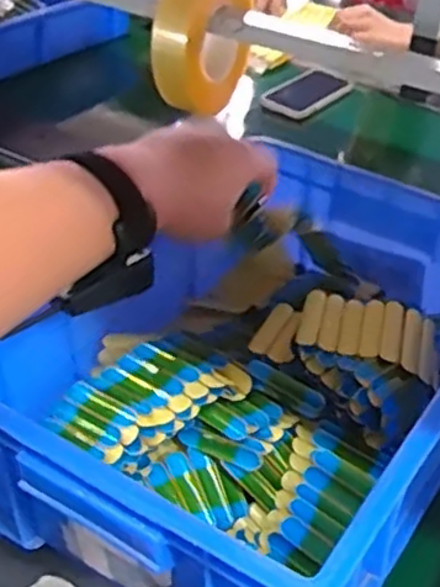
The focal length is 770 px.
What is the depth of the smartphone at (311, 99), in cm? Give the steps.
Opposite edges: (259, 102), (353, 85)
True span parallel to the image plane ~ 13.9 cm
Span in the image = sqrt((353 - 259)**2 + (102 - 85)**2) = 96 px
Depth = focal length * true span / span in the image = 770 * 13.9 / 96 = 111.5 cm
